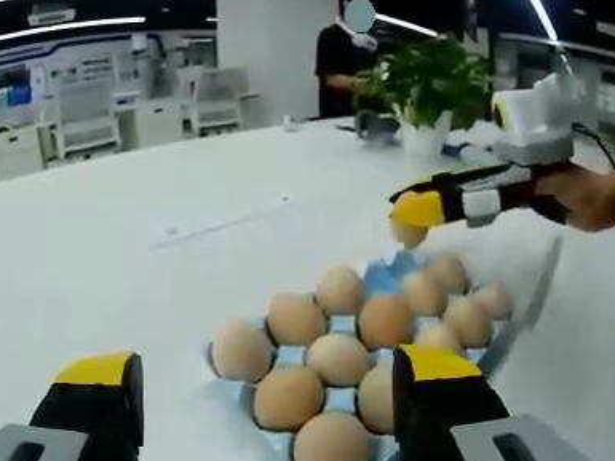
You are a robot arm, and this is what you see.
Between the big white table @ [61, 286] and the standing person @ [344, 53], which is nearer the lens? the big white table
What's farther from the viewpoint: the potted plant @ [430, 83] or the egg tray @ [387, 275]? the potted plant
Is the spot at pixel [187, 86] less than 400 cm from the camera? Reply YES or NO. YES
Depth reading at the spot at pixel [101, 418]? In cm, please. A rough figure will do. roughly 6 cm
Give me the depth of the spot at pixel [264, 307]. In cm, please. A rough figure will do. roughly 32 cm
